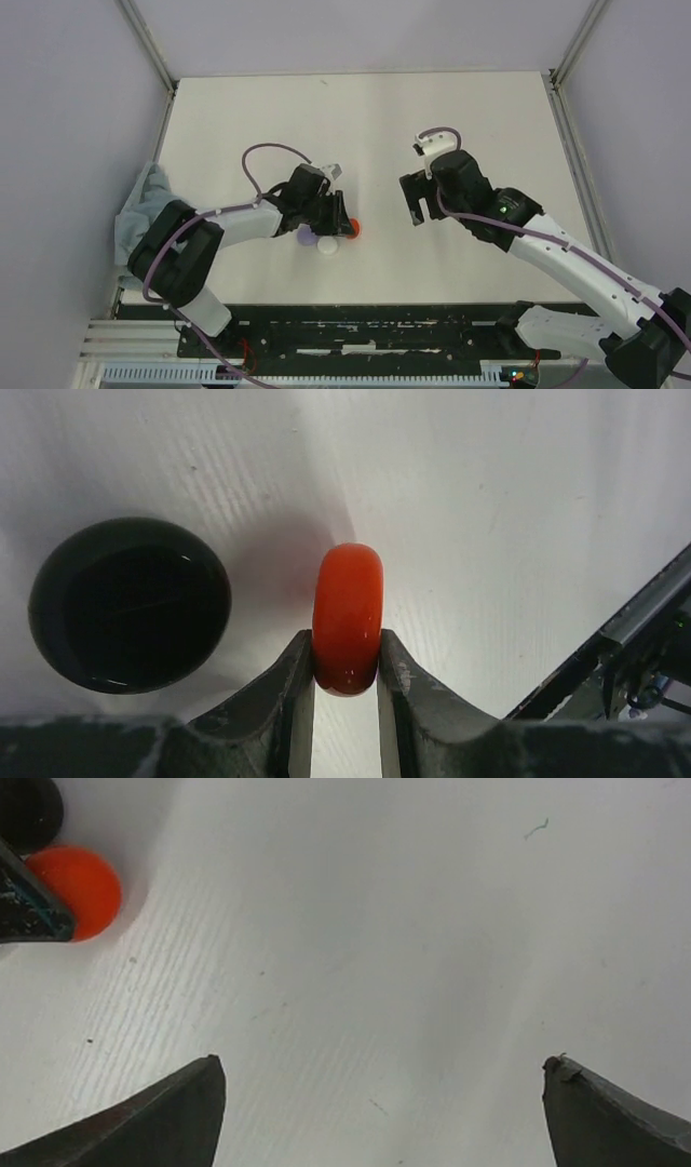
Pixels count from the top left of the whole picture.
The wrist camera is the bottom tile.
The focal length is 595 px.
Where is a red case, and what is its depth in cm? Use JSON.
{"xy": [79, 891], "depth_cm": 28.4}
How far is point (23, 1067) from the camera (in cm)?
31.5
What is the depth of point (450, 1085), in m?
0.330
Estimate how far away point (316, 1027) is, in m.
0.324
